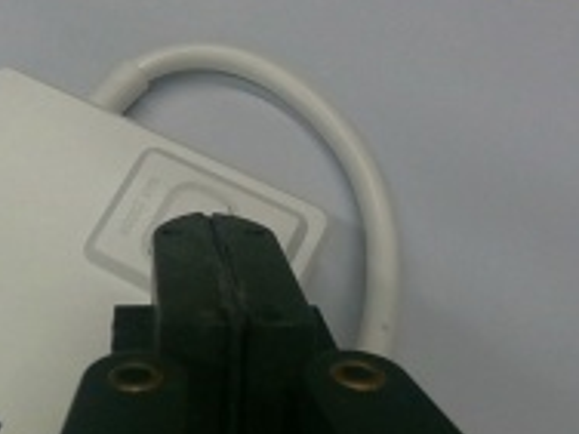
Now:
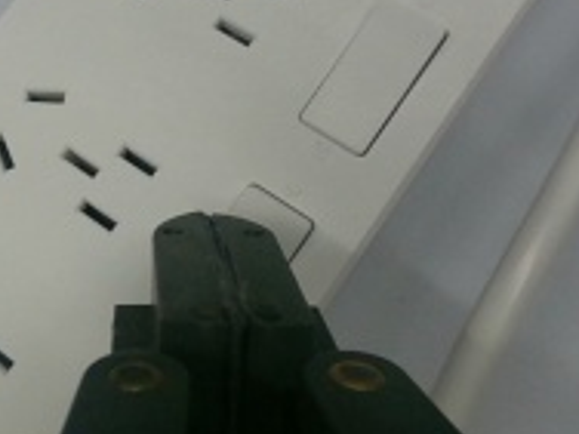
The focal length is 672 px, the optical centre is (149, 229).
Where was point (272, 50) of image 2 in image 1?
out of view
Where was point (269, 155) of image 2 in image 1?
out of view
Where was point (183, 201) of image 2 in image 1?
out of view
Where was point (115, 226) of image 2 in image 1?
out of view
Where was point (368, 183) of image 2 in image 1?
out of view
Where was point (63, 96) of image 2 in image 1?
out of view
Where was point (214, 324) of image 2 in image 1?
on the gripper
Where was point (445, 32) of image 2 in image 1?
out of view
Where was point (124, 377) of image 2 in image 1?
on the gripper
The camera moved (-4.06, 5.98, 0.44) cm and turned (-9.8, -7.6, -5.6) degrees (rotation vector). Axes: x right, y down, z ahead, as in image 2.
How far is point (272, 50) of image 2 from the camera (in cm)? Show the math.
In image 1: out of view, so can't triangulate
Depth by eye ≈ 12.7 cm
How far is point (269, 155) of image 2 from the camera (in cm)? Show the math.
In image 1: out of view, so can't triangulate
Depth by eye ≈ 12.2 cm
